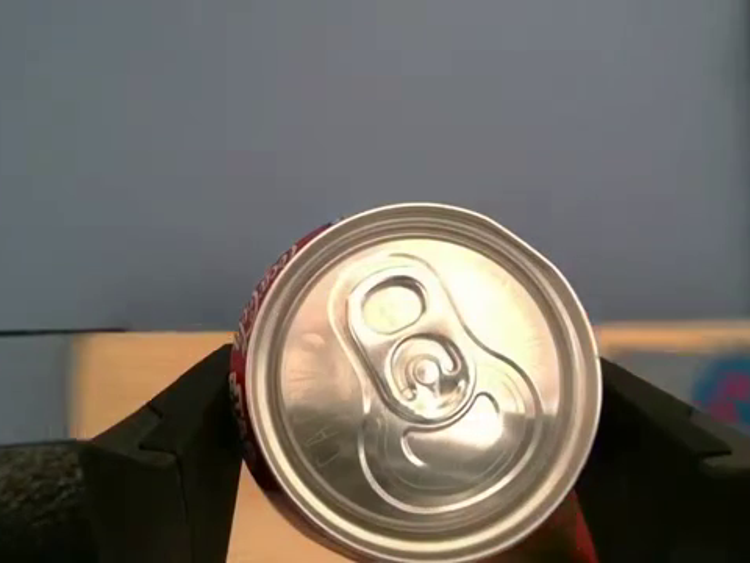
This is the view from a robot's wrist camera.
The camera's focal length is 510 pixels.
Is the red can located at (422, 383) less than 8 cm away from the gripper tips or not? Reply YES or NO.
YES.

